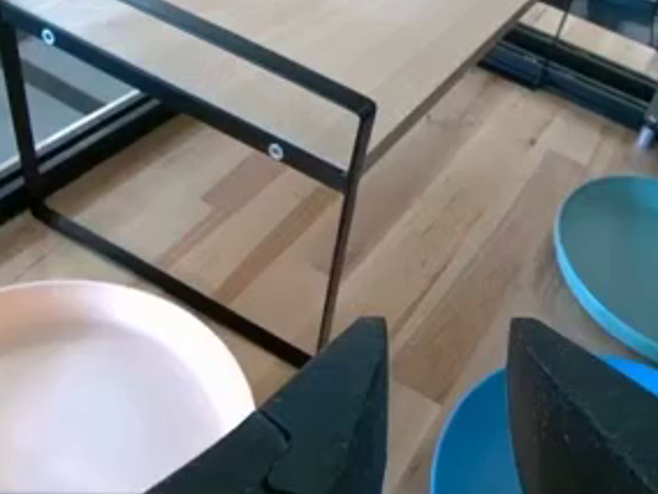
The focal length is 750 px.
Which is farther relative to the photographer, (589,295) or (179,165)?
(179,165)

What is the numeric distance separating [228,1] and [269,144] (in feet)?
0.40

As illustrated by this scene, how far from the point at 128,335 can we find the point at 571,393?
1.182 ft

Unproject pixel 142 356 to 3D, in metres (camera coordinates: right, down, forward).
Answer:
(-0.097, 0.057, 0.407)

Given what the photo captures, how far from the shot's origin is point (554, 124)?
64.6 centimetres

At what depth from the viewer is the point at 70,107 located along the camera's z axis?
6.408 feet

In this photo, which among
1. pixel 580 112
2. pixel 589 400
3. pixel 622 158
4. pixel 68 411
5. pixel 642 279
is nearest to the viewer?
pixel 589 400

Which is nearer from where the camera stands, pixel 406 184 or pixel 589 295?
pixel 589 295

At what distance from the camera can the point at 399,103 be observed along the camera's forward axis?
0.35 metres

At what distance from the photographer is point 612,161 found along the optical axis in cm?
61.6

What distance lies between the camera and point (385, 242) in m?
0.50

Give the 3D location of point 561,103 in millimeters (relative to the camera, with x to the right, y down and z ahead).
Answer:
(215, -133, 675)

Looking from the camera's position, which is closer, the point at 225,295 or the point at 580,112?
the point at 225,295

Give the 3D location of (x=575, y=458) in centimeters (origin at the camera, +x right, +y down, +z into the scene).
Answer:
(2.6, 2.2, 7.8)

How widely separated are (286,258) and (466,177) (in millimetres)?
171

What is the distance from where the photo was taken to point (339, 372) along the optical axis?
0.281 ft

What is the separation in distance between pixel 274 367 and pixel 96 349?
9.4 centimetres

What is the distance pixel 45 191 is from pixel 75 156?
0.100ft

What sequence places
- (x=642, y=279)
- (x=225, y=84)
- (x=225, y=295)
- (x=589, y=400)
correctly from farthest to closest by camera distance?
(x=642, y=279) > (x=225, y=295) > (x=225, y=84) > (x=589, y=400)

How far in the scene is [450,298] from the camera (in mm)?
474

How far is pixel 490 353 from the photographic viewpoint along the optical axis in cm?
44.5

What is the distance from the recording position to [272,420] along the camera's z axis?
0.07 m

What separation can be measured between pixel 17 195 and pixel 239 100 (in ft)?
0.66
